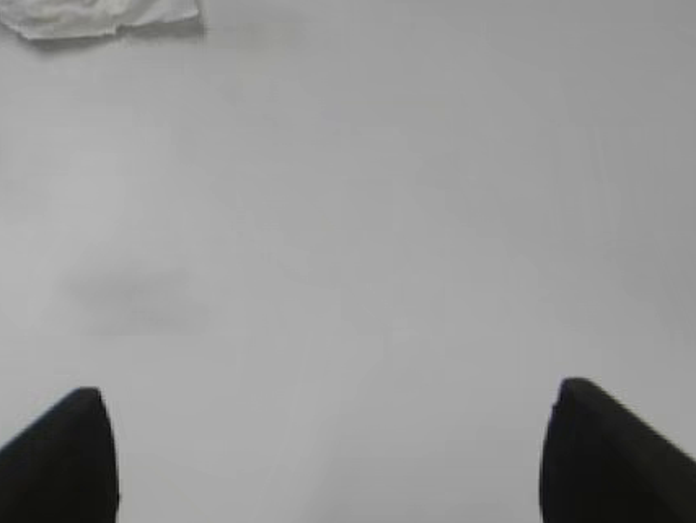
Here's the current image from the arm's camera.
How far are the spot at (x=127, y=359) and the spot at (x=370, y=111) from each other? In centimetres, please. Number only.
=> 17.4
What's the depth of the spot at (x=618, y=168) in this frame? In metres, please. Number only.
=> 0.434
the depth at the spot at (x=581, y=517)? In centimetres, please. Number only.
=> 10.6
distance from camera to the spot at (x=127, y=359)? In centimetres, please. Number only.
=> 37.8
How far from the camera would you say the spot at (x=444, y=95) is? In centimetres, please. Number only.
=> 42.4
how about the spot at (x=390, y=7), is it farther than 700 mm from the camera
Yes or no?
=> No
